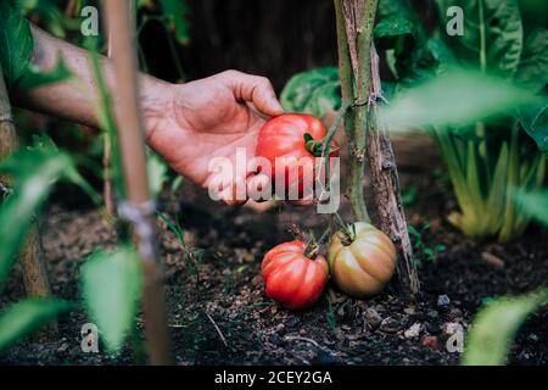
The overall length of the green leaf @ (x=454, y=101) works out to 94 millimeters.
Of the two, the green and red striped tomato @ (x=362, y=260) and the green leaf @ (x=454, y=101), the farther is the green and red striped tomato.
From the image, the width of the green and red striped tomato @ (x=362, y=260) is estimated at 67 millimeters.
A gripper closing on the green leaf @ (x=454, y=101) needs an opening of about 34 millimeters.
